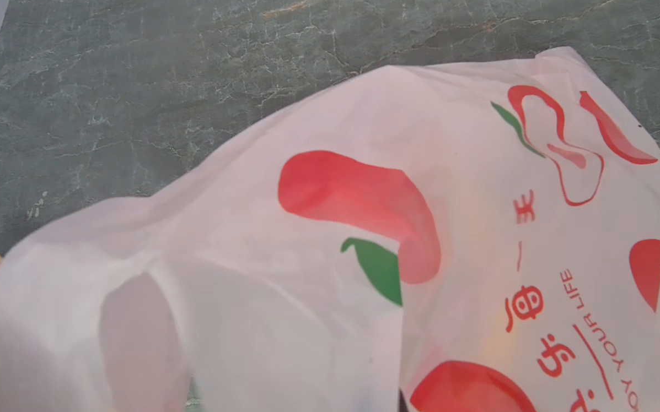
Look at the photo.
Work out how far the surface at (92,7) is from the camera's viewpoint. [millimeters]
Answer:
Roughly 507 mm.
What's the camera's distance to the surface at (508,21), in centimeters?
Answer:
It's roughly 31.2 cm from the lens.
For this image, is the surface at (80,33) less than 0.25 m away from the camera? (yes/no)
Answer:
no
